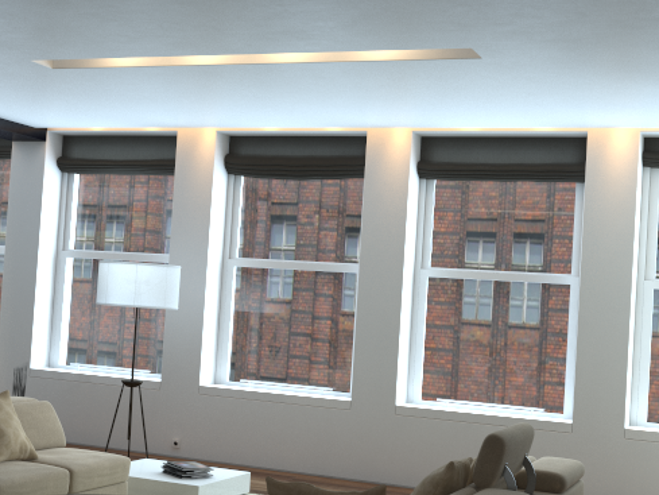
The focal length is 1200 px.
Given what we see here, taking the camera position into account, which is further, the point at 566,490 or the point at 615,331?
the point at 615,331

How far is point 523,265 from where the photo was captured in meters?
10.3

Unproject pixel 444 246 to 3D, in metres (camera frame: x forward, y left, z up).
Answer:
(10.49, -0.98, 0.01)

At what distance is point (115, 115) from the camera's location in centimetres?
1023

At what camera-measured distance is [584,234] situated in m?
9.74

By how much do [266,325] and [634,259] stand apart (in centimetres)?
331

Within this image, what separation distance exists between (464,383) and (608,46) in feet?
14.0

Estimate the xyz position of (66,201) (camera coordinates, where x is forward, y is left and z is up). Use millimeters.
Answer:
(11804, 2631, 460)

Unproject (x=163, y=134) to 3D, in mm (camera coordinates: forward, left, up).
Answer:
(11285, 1577, 1078)

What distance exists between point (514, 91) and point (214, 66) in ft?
6.62

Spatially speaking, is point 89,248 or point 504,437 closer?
point 504,437

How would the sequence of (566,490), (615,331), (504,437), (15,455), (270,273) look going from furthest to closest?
(270,273)
(615,331)
(15,455)
(566,490)
(504,437)

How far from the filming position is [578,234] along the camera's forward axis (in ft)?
33.2

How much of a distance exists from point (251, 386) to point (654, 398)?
350 cm

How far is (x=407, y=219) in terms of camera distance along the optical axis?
33.7 ft

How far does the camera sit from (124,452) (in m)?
10.9

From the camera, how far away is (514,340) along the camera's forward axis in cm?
1020

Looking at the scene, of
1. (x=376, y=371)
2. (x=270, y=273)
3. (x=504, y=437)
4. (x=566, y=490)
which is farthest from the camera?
(x=270, y=273)

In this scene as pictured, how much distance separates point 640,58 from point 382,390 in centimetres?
417

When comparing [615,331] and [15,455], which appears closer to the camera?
[15,455]

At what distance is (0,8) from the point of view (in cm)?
646

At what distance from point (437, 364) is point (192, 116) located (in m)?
2.99

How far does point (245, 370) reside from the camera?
11001 millimetres
